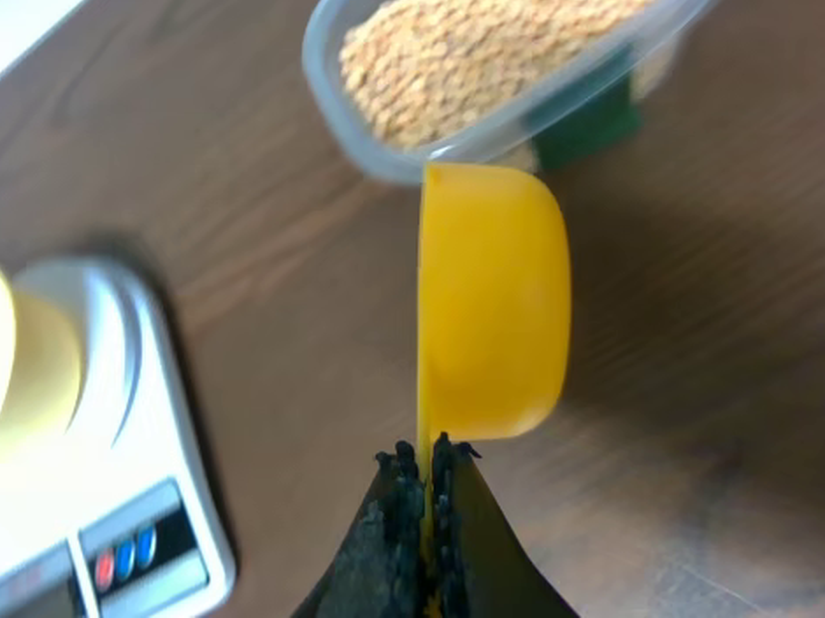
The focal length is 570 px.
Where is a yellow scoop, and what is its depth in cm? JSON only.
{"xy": [495, 273], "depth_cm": 10.5}
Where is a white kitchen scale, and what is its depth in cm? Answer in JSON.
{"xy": [97, 539], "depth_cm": 28.3}
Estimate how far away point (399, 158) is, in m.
0.212
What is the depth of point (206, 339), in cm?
31.9
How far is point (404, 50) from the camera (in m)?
0.251
